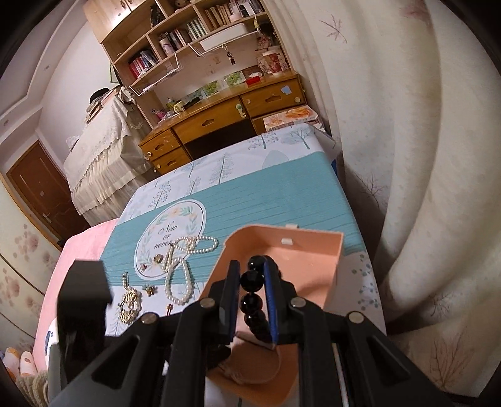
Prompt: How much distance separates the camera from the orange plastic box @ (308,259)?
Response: Roughly 22.0 cm.

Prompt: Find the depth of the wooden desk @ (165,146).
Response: Roughly 118.5 cm.

